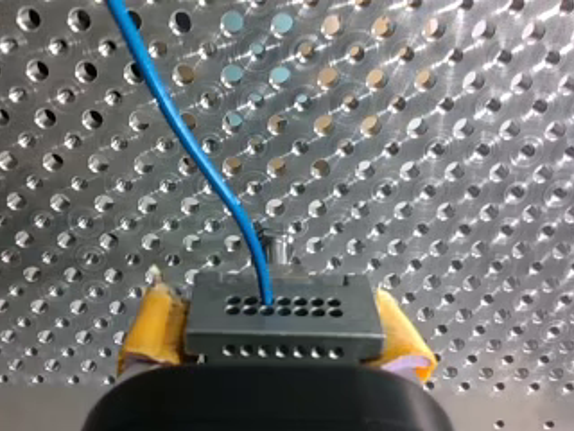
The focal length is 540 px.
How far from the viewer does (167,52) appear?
222 millimetres

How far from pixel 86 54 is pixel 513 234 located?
0.212 m

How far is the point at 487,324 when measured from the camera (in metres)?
0.293

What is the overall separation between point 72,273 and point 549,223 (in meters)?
0.236

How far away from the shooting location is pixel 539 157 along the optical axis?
25.0cm

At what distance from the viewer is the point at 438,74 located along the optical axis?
0.231 metres

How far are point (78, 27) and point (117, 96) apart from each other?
0.101ft

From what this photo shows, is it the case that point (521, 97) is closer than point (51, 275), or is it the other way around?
point (521, 97)

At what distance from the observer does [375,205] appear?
0.258 meters

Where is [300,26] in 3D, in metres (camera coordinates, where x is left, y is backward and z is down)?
(-0.005, -0.220, -0.076)

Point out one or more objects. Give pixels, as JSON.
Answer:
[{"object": "thin blue cable", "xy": [196, 155]}, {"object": "grey rectangular multi-hole connector", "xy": [282, 315]}]

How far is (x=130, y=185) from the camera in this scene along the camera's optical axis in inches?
9.86

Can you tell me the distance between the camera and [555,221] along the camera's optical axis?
0.266 meters

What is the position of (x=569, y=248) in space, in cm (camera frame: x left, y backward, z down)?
(-13.9, -27.4, 1.6)

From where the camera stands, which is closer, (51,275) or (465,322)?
(51,275)

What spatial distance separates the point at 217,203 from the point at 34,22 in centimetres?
10.7

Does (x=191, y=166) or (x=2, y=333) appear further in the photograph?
(x=2, y=333)

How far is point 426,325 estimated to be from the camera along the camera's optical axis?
292mm
